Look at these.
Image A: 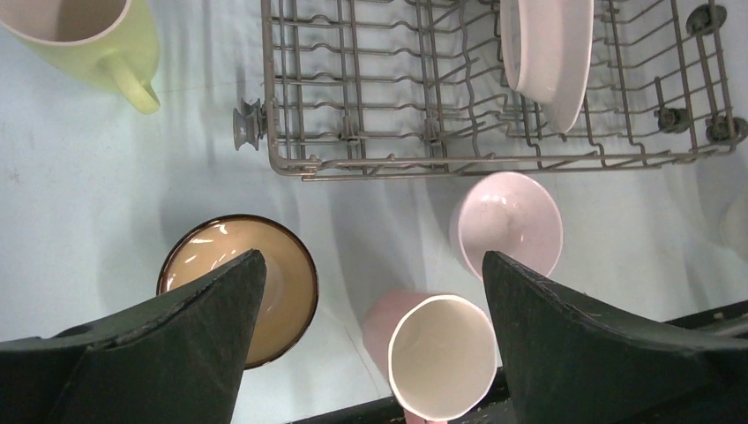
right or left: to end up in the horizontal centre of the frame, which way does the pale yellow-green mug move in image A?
Right
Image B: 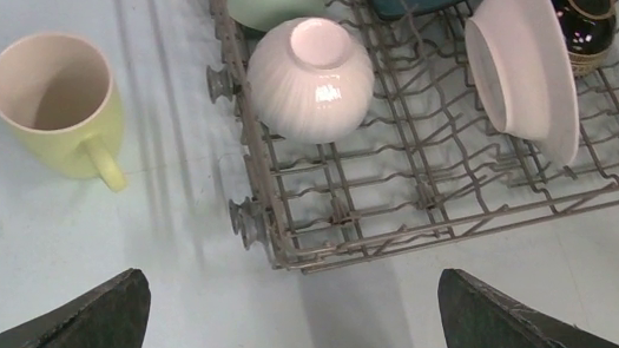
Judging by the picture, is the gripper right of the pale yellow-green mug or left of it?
Right
